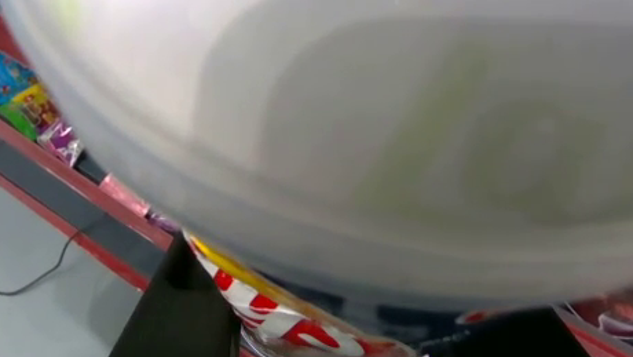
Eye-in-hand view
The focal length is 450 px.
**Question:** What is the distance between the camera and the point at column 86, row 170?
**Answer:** It's 818 millimetres away.

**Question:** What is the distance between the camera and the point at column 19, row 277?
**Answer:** It's 1191 millimetres away.

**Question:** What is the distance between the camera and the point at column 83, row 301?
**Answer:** It's 1181 millimetres away.

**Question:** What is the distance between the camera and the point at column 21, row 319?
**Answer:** It's 1156 millimetres away.

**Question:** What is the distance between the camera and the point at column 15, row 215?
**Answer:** It's 1260 millimetres away.

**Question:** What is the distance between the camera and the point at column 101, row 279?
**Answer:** It's 1196 millimetres away.

